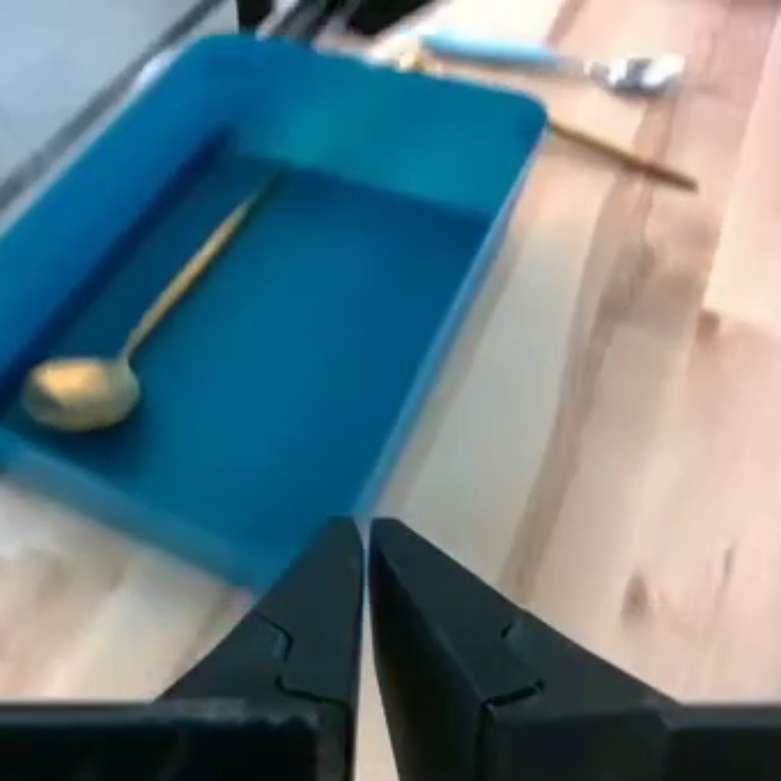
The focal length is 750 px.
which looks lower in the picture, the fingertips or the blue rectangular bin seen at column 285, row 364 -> The fingertips
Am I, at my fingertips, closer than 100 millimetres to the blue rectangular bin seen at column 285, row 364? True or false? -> False
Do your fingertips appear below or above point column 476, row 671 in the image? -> Above
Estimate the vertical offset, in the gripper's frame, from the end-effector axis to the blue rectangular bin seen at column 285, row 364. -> 39 millimetres down
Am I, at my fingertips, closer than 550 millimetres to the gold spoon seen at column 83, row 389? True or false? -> True
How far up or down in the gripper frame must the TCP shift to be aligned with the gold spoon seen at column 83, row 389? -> 39 millimetres down
